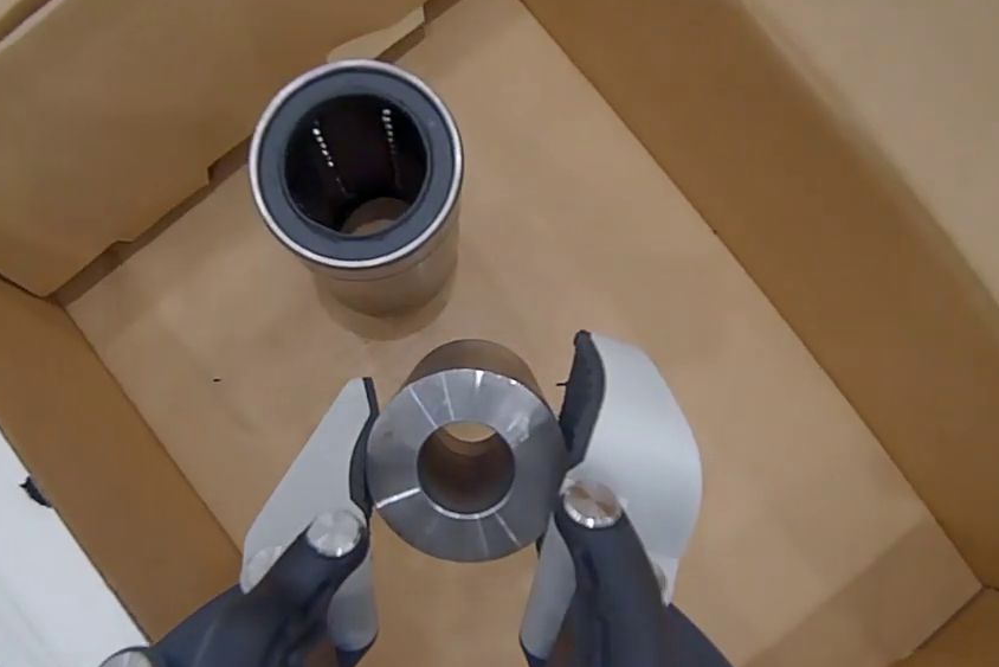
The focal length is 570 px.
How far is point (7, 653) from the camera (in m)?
0.200
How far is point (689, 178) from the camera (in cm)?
18.1
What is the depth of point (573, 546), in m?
0.083
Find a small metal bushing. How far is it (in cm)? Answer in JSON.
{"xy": [353, 151], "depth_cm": 15.6}
